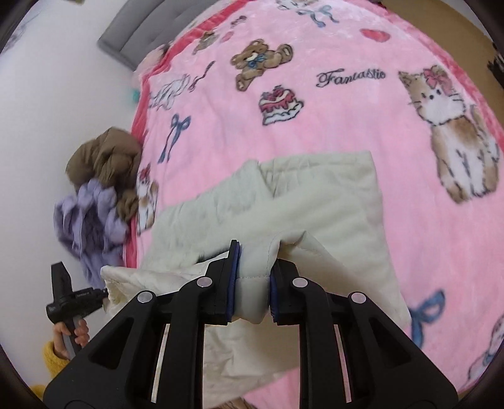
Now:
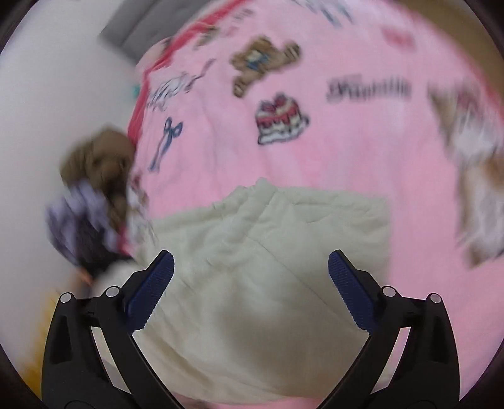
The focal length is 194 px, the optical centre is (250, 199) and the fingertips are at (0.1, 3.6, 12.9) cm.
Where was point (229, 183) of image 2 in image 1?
[239, 159]
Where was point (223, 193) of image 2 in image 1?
[233, 168]
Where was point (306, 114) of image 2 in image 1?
[301, 99]
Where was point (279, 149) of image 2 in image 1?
[281, 127]
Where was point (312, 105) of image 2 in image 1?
[305, 92]
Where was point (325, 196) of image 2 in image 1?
[321, 157]
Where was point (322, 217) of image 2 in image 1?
[318, 173]
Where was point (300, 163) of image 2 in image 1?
[299, 135]
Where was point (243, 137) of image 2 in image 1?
[248, 120]
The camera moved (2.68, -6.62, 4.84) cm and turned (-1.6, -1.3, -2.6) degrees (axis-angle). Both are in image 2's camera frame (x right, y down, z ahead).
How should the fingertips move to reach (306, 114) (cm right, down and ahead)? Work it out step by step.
Match in image 1: (301, 99)
Lens distortion: too large to triangulate
Depth ~ 27.7 cm
Right of the camera ~ 8.9 cm
Down from the camera ~ -13.4 cm
Offset = (right, down, depth) - fingertips = (8.9, -13.4, 27.7) - (0.1, 3.6, 12.9) = (8.8, -17.0, 14.8) cm
Between the fingers? no
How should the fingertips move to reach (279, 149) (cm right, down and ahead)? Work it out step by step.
Match in image 1: (281, 127)
Lens distortion: too large to triangulate
Depth ~ 29.1 cm
Right of the camera ~ 4.6 cm
Down from the camera ~ -7.8 cm
Offset = (right, down, depth) - fingertips = (4.6, -7.8, 29.1) - (0.1, 3.6, 12.9) = (4.5, -11.4, 16.2) cm
Between the fingers? no
